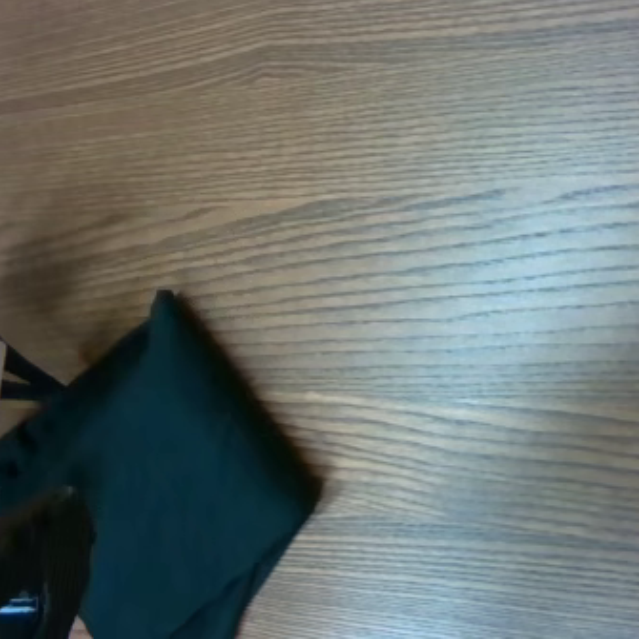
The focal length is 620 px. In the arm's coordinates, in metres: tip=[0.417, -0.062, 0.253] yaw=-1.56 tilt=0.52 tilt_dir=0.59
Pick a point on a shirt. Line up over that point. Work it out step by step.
Shirt: pixel (185, 477)
Spot straight below the gripper: (523, 357)
Offset right in the picture: about -0.202 m
Offset up in the picture: about -0.080 m
Picture right, in the arm's axes = (cos(yaw), sin(yaw)) = (cos(-1.56), sin(-1.56)) = (0.011, -1.000)
Picture up, in the arm's axes = (-sin(yaw), cos(yaw)) = (1.000, 0.011)
Move = offset right * picture right + offset up * picture up = -0.202 * (0.011, -1.000) + (-0.080) * (1.000, 0.011) = (-0.082, 0.201) m
Target = tip + move = (0.417, -0.062) + (-0.082, 0.201) = (0.335, 0.139) m
Distance to move = sqrt((-0.082)^2 + 0.201^2) = 0.217 m
Lined up already (within 0.02 m)? 0.217 >= 0.02, so no
